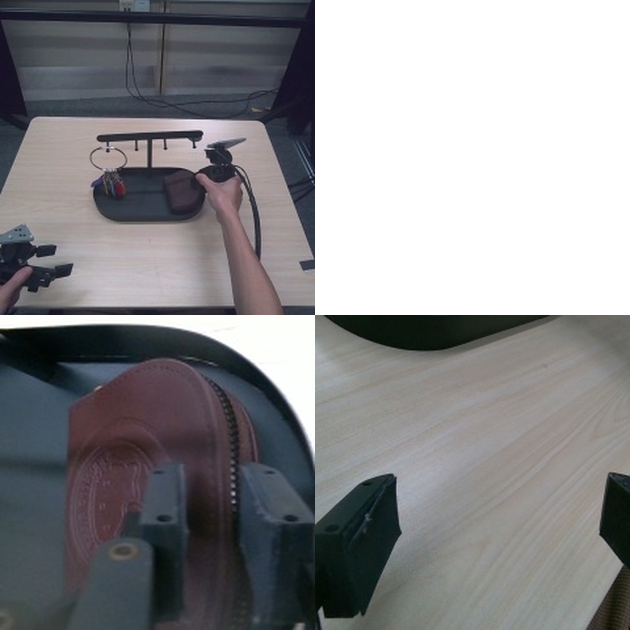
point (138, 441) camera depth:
15.0 cm
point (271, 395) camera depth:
13.5 cm
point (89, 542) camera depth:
16.7 cm
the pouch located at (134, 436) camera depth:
15.3 cm
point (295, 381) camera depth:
14.8 cm
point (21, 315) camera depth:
21.6 cm
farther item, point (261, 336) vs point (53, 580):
point (53, 580)
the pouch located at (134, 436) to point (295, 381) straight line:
7.0 cm
